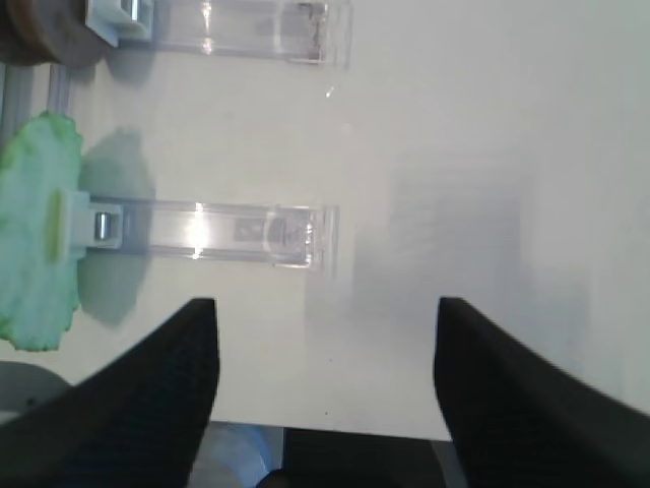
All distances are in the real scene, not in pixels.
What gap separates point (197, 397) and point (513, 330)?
0.243m

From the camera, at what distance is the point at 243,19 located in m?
0.302

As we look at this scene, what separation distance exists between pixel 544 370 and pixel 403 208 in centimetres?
22.2

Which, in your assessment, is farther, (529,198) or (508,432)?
(529,198)

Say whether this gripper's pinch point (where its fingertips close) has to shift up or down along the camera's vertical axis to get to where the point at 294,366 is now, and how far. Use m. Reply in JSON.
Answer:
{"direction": "down", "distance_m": 0.058}

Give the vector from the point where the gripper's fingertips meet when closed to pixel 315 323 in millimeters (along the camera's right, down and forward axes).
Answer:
(-7, 33, 178)

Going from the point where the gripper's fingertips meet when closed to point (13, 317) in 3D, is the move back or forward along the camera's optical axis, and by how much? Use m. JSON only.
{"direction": "forward", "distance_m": 0.092}

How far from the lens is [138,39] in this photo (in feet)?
0.988

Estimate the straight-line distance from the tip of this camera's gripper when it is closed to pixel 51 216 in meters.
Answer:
0.174

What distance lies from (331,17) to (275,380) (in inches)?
8.75

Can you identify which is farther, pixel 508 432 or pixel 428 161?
pixel 428 161

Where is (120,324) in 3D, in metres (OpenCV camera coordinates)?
(-0.125, 0.058, 0.300)

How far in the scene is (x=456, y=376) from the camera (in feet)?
0.345

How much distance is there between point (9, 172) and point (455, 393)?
0.648 ft

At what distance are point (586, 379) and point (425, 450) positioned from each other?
10.6 cm

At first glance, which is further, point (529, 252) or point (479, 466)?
point (529, 252)

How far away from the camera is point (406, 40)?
0.995 feet

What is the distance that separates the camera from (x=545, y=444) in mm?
66

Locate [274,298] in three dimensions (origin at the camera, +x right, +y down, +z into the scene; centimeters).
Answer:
(-3.2, 4.2, 30.1)

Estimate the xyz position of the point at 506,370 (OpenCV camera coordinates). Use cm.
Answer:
(3.0, 2.4, 8.4)

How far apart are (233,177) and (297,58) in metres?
0.082

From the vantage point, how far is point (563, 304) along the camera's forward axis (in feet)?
0.993

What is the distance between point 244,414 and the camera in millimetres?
299

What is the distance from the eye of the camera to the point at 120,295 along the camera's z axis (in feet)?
0.984

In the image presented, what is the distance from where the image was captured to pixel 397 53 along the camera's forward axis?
11.93 inches
